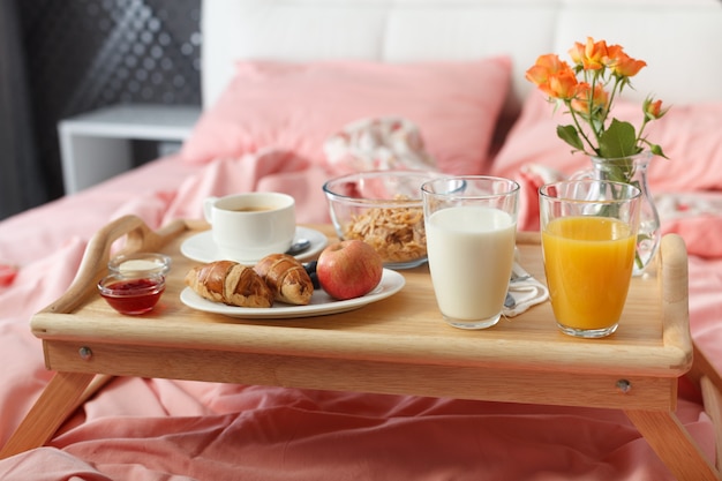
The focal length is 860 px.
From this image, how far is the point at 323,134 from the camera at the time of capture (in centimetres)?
233

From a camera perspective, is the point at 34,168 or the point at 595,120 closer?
the point at 595,120

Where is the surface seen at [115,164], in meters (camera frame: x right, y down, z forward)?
(-0.95, -0.29, 3.33)

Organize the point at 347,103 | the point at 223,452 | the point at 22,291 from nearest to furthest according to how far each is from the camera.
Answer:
1. the point at 223,452
2. the point at 22,291
3. the point at 347,103

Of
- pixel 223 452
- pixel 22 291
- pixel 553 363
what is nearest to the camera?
pixel 553 363

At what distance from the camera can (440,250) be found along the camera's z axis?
1038 millimetres

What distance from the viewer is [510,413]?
1280mm

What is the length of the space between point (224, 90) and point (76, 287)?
156 cm

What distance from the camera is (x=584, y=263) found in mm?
1006

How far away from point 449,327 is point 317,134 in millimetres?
1348

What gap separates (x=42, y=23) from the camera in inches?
134

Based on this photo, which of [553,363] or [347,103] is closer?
[553,363]

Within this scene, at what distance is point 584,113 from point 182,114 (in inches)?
88.7

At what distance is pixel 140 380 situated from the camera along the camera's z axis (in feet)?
4.54

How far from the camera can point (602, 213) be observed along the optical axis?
1.02 meters

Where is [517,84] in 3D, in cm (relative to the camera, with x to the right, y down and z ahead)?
(47, -47, 259)

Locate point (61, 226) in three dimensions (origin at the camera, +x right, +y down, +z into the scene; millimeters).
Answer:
(-710, -33, 2049)

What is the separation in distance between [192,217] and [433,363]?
1020 millimetres

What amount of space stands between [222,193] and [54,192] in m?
1.83

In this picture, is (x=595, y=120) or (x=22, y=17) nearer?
(x=595, y=120)

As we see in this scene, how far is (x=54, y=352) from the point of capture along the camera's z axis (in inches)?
44.7

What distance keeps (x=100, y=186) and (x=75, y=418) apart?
1.27 m

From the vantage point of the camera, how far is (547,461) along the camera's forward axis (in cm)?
112
